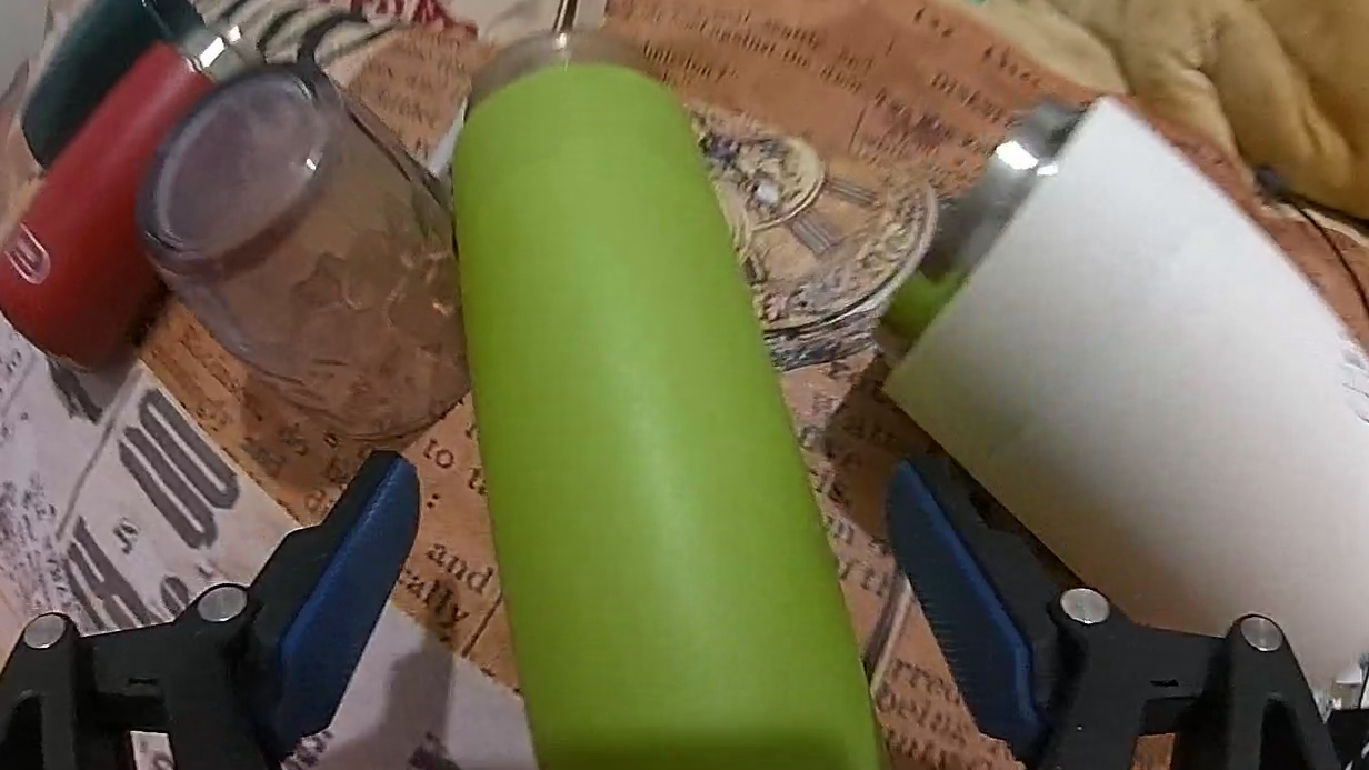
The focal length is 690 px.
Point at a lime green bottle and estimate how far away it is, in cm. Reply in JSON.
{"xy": [700, 717], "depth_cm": 8.4}
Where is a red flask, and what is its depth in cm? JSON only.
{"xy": [77, 280], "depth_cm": 16.1}
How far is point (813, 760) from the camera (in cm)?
8.0
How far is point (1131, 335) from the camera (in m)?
0.09
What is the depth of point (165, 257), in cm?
11.3
